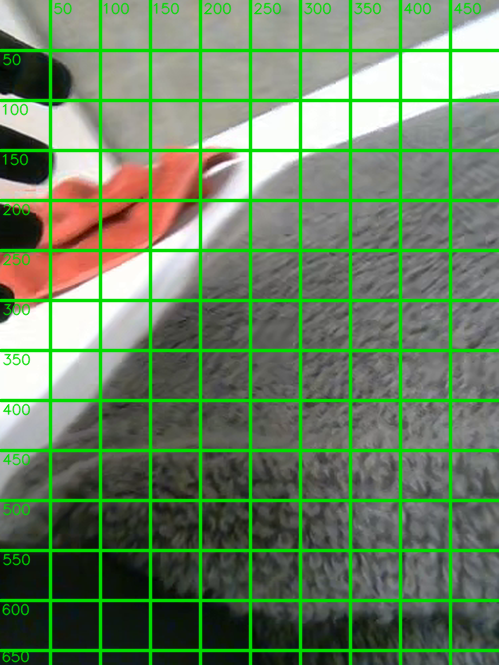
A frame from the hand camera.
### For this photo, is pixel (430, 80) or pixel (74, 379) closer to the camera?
pixel (74, 379)

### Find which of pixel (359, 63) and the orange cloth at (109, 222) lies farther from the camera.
pixel (359, 63)

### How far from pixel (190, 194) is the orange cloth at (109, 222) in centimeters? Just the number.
8.3

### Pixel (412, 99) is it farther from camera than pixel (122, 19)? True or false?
False

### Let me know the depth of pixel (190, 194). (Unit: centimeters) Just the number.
47.7

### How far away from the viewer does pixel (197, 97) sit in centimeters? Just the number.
74.6

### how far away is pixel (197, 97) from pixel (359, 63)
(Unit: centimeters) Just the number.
23.4

